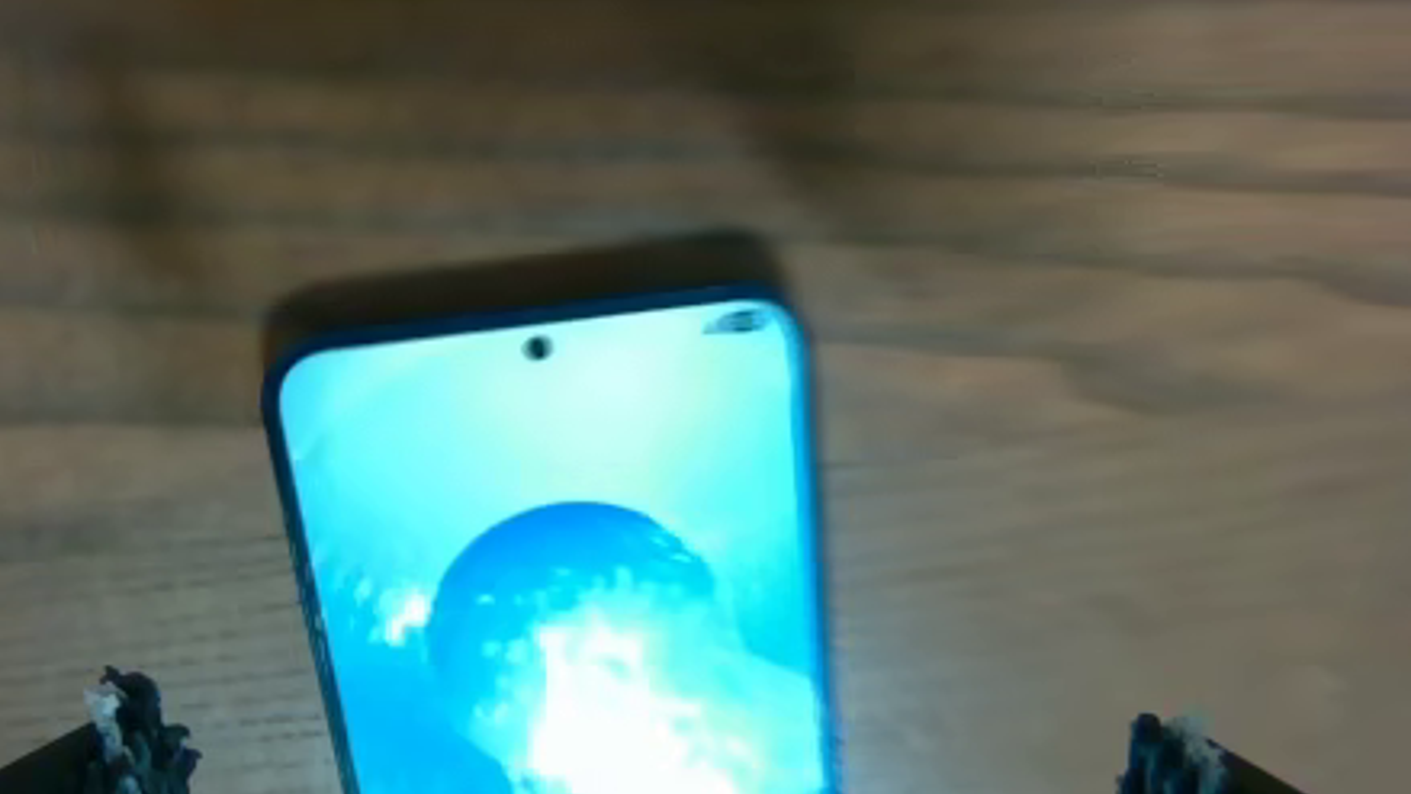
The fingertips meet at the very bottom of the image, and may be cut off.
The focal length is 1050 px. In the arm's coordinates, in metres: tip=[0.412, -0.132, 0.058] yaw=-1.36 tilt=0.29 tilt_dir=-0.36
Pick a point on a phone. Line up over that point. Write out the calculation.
Phone: at (544, 458)
Spot straight below the gripper: (590, 577)
Gap right in the picture: about -0.005 m
Gap up in the picture: about 0.019 m
Picture right, in the arm's axes = (cos(yaw), sin(yaw)) = (cos(-1.36), sin(-1.36)) = (0.209, -0.978)
Picture up, in the arm's axes = (-sin(yaw), cos(yaw)) = (0.978, 0.209)
Move = gap right * picture right + gap up * picture up = -0.005 * (0.209, -0.978) + 0.019 * (0.978, 0.209) = (0.018, 0.009) m
New position = tip + move = (0.412, -0.132) + (0.018, 0.009) = (0.430, -0.123) m
Distance to move = sqrt(0.018^2 + 0.009^2) = 0.02012 m
Lined up already (within 0.02 m)? 0.02012 >= 0.02, so no
